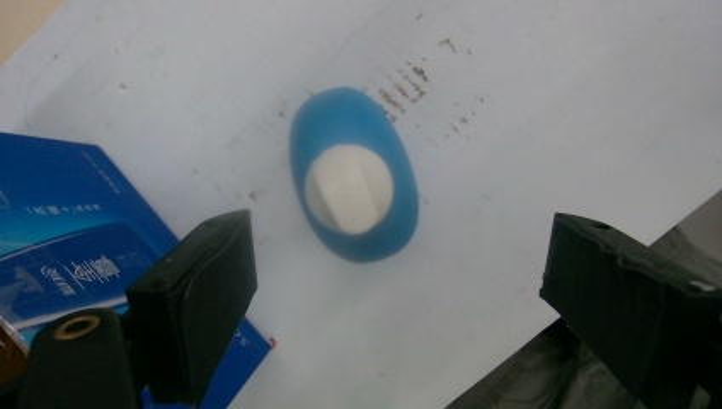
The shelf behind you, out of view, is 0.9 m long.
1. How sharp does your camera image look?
Slightly soft and hazy
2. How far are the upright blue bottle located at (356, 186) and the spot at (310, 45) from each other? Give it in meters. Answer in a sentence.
My estimate is 0.236 m.
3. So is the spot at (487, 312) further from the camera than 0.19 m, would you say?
Yes.
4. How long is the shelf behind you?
The shelf behind me is 0.9 m long.
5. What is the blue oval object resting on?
A white surface
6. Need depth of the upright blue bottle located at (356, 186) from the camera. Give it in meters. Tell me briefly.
Estimated at 0.129 m.
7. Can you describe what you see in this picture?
A blue oval object with a round white top sits on a marked white surface between two dark gripper jaws, with blue printed packaging on the left.
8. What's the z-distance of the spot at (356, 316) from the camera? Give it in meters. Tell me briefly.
Depth: 0.330 m.
